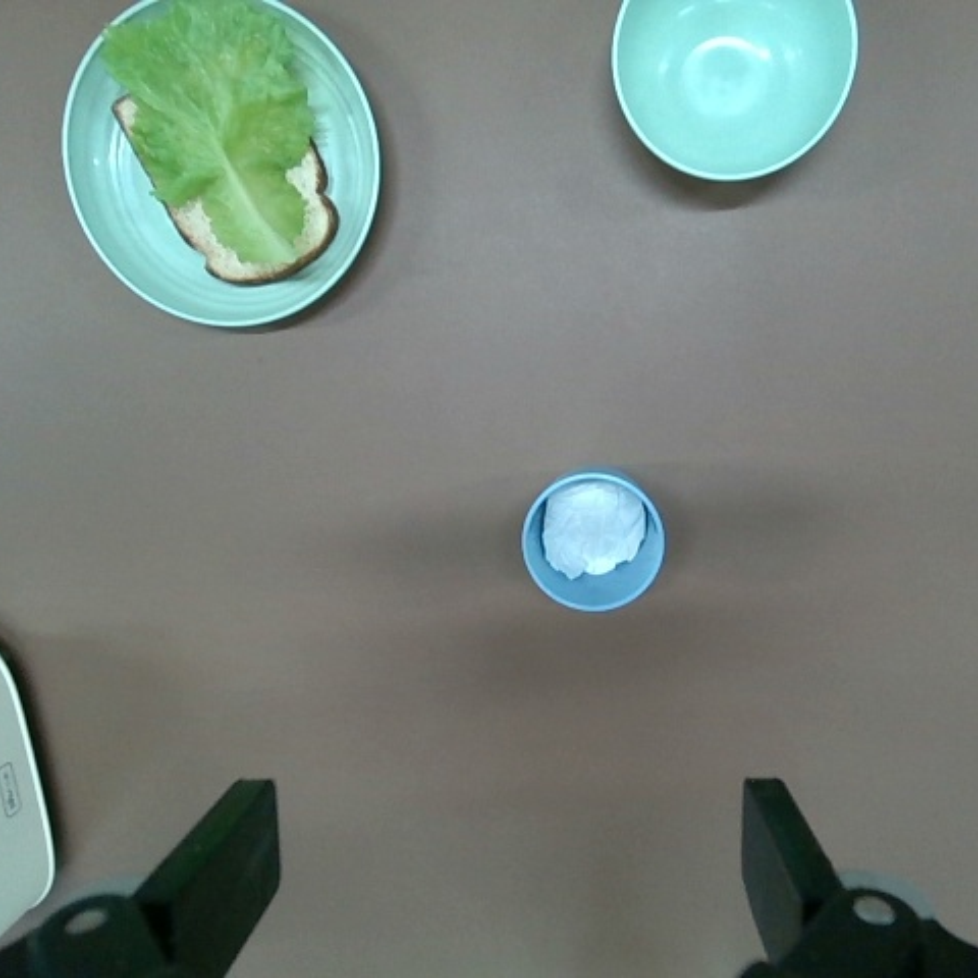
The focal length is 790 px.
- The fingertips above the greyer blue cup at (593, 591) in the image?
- No.
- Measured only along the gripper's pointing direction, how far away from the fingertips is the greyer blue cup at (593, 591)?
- About 0.324 m, forward only.
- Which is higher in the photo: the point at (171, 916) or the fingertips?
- The fingertips are higher in the photo.
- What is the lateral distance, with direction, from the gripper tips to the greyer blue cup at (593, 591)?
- It comes to 0.029 m to the right.
